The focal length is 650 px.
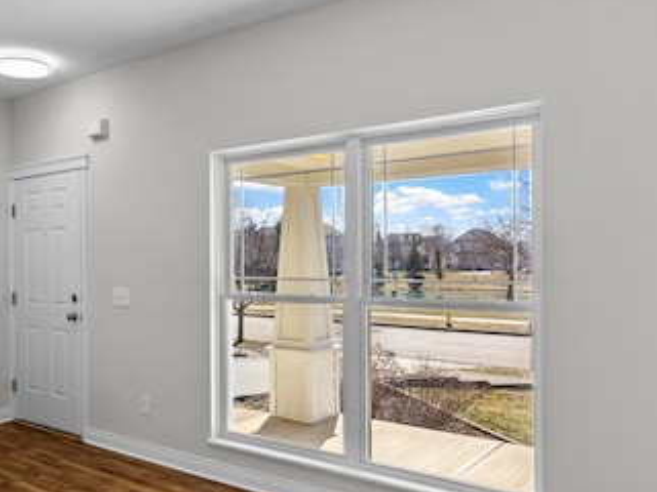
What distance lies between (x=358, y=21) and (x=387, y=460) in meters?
2.27

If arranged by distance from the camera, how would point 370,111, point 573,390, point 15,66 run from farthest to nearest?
point 15,66
point 370,111
point 573,390

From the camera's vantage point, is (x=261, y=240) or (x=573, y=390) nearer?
(x=573, y=390)

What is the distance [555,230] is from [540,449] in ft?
3.12

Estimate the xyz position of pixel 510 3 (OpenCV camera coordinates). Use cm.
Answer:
(76, -105, 309)

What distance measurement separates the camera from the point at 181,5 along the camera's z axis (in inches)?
140

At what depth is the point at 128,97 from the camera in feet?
14.6

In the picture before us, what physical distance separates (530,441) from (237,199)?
2.12 metres

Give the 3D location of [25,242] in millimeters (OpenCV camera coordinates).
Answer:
(-2503, -32, 5116)

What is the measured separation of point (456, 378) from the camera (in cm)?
330

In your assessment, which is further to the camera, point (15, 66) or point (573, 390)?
point (15, 66)

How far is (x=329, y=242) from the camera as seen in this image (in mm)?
3678

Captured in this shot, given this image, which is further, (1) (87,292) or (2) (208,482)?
(1) (87,292)

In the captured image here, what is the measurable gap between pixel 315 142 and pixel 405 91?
1.93 ft

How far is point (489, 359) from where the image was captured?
10.6 ft

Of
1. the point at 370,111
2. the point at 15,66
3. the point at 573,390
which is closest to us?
the point at 573,390

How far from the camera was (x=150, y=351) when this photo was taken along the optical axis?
14.0ft

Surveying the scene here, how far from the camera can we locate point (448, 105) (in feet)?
10.6

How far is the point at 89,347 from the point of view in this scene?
462cm

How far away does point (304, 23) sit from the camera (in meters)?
3.68

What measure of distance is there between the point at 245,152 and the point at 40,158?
2.09 m

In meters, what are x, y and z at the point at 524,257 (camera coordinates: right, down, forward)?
(0.86, 0.06, 3.12)

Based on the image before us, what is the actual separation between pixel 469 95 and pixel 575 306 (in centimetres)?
105
